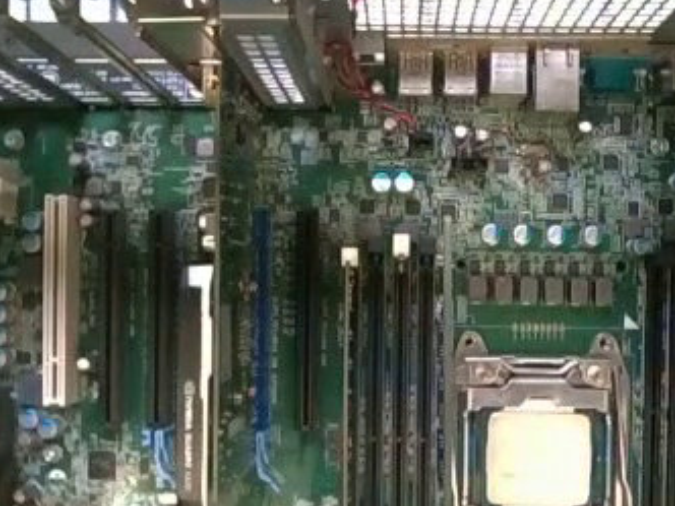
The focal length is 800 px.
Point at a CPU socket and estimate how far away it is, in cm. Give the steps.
Position in the image: (543, 421)
Edge pixels: (462, 455), (627, 455)
Apparent size = 627 − 462 = 165 px
Actual size ≈ 6.8 cm
Depth = focal length × actual size ÷ apparent size = 800 × 6.8 ÷ 165 = 33.0 cm
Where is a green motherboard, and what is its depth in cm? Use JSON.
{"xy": [295, 275], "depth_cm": 33.2}
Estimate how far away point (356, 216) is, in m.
0.334
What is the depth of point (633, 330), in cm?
33.3
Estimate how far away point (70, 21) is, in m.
0.234
